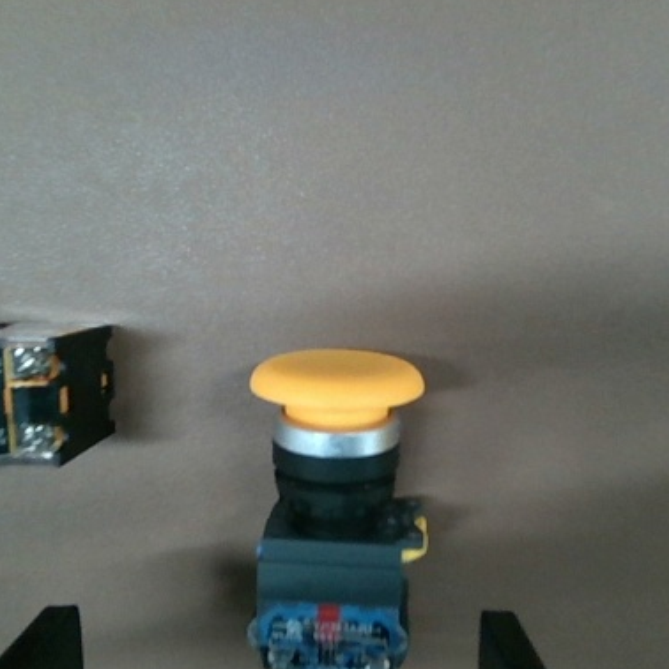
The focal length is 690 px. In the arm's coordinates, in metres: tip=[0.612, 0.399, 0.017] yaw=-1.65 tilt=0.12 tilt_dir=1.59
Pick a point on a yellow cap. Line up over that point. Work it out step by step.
Yellow cap: at (337, 383)
Where the gripper would land: (288, 629)
Gap right in the picture: about 0.013 m
Gap up in the picture: about 0.060 m
Picture right, in the arm's axes = (cos(yaw), sin(yaw)) = (cos(-1.65), sin(-1.65)) = (-0.079, -0.997)
Picture up, in the arm's axes = (-sin(yaw), cos(yaw)) = (0.997, -0.079)
Move = gap right * picture right + gap up * picture up = 0.013 * (-0.079, -0.997) + 0.060 * (0.997, -0.079) = (0.059, -0.018) m
Goal = tip + move = (0.612, 0.399) + (0.059, -0.018) = (0.671, 0.381) m
Length of the move = sqrt(0.059^2 + (-0.018)^2) = 0.062 m
Lined up already (within 0.02 m)? 0.062 >= 0.02, so no
